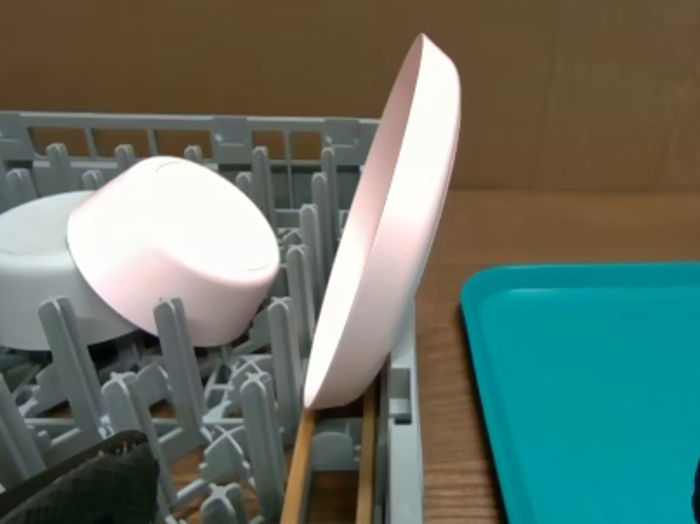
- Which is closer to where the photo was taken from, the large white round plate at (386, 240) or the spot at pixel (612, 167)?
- the large white round plate at (386, 240)
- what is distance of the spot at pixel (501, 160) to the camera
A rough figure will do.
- 0.59 m
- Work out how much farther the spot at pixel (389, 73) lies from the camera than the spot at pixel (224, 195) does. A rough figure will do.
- 0.20 m
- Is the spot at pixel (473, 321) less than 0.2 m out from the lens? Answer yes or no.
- no
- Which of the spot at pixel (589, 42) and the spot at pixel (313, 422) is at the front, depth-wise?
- the spot at pixel (313, 422)
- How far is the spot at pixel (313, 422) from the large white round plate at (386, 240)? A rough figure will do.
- 0.13 m
